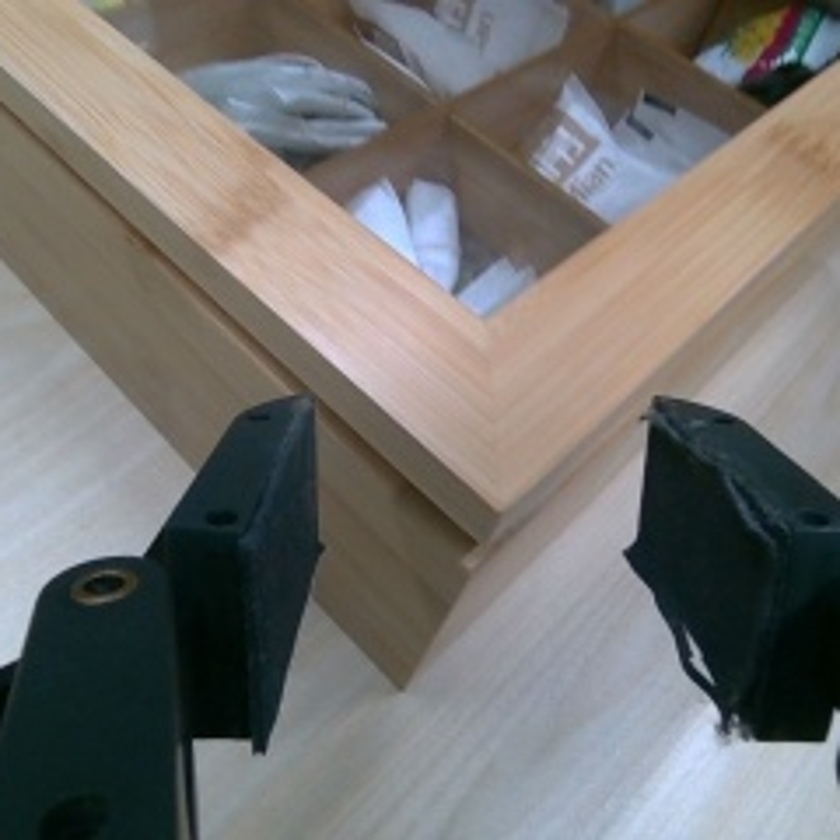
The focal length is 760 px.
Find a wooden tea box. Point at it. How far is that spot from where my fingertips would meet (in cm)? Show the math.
Where the fingertips would meet: pixel (489, 463), depth ≈ 11.2 cm
Wooden tea box: pixel (187, 246), depth ≈ 12.4 cm
Forward = object depth − fingertip depth = 12.4 − 11.2 = 1.2 cm
Right of the fingertips ≈ -4.8 cm
Down from the fingertips ≈ -3.5 cm
Distance = √(forward² + right² + down²) = √(1.2² + (-4.8)² + (-3.5)²) = 6.1 cm
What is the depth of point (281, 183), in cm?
13.1
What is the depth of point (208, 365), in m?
0.148
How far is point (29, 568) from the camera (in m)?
0.178
